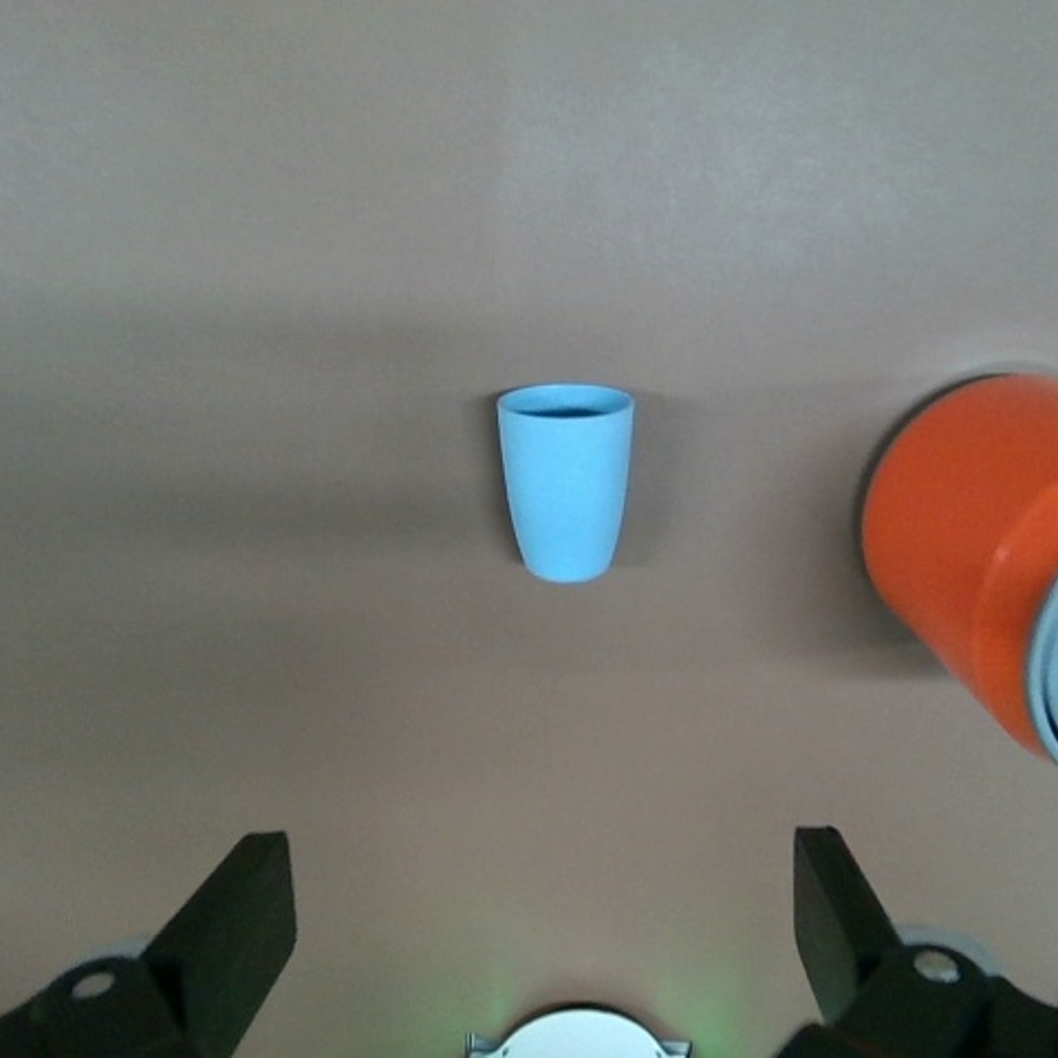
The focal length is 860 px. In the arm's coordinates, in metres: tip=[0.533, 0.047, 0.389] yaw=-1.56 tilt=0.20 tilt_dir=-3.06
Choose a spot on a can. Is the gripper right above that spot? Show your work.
Can: pixel (1037, 574)
Spot straight below the gripper: (565, 459)
Offset right in the image ~ 0.207 m
Offset up in the image ~ -0.027 m
Image right, in the arm's axes = (cos(yaw), sin(yaw)) = (cos(-1.56), sin(-1.56)) = (0.011, -1.000)
Image up, in the arm's axes = (-sin(yaw), cos(yaw)) = (1.000, 0.011)
Move = offset right * image right + offset up * image up = 0.207 * (0.011, -1.000) + (-0.027) * (1.000, 0.011) = (-0.025, -0.207) m
New position = tip + move = (0.533, 0.047) + (-0.025, -0.207) = (0.508, -0.160) m
Length of the move = sqrt((-0.025)**2 + (-0.207)**2) = 0.209 m
Lined up (within 0.02 m)? 0.209 >= 0.02, so no
